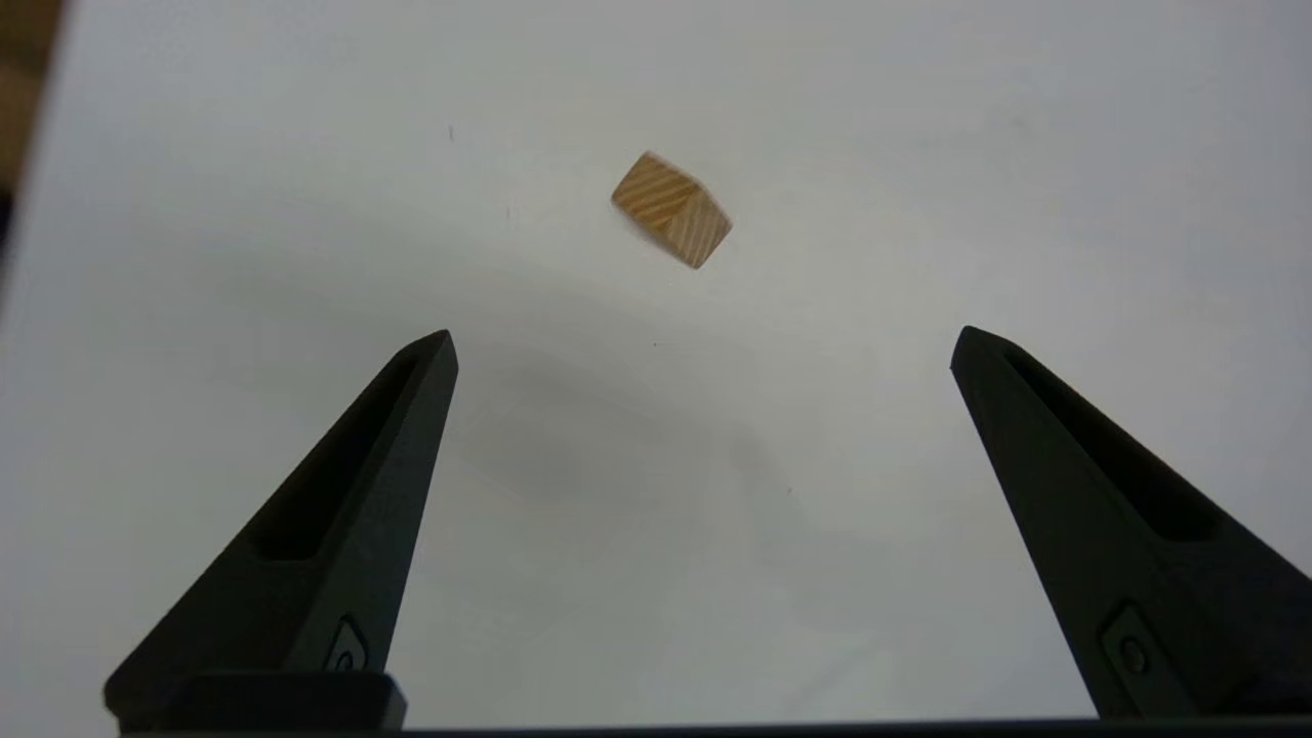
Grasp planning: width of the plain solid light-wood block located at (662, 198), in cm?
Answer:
2.8 cm, roughly.
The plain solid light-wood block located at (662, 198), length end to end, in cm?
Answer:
I'd guess 4.8 cm.
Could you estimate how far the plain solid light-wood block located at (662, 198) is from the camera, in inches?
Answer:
Close to 10.7 in.
